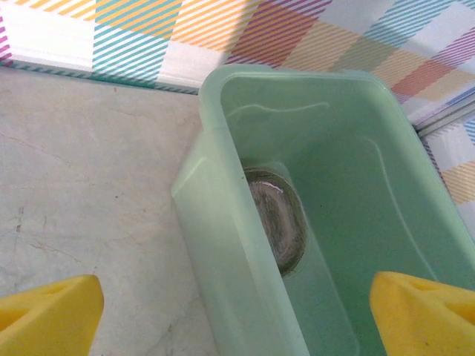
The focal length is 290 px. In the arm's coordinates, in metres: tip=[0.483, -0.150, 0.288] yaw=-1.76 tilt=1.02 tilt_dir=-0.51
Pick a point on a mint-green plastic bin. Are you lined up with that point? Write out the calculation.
Mint-green plastic bin: at (334, 133)
Spot straight below the gripper: (119, 319)
Offset right in the picture ~ 0.216 m
Offset up in the picture ~ 0.222 m
Picture right, in the arm's axes = (cos(yaw), sin(yaw)) = (cos(-1.76), sin(-1.76)) = (-0.188, -0.982)
Picture up, in the arm's axes = (-sin(yaw), cos(yaw)) = (0.982, -0.188)
Move = offset right * picture right + offset up * picture up = 0.216 * (-0.188, -0.982) + 0.222 * (0.982, -0.188) = (0.177, -0.254) m
New position = tip + move = (0.483, -0.150) + (0.177, -0.254) = (0.660, -0.404) m
Distance to move = sqrt(0.177**2 + (-0.254)**2) = 0.310 m
Lined up (within 0.02 m)? 0.310 >= 0.02, so no
